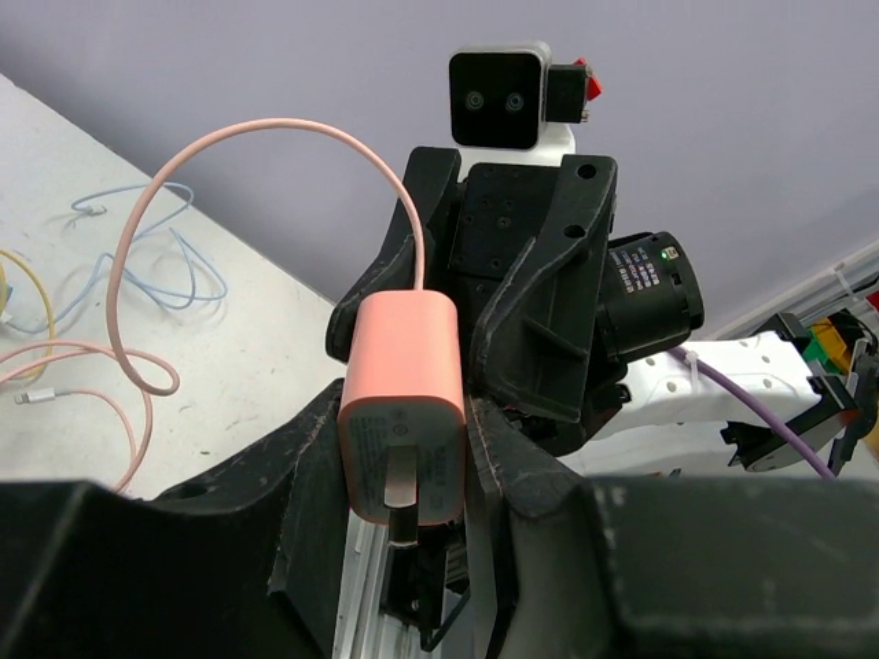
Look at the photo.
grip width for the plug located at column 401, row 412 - 1.0 inches
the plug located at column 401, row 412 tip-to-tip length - 2.4 inches
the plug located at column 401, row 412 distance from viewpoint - 4.4 inches
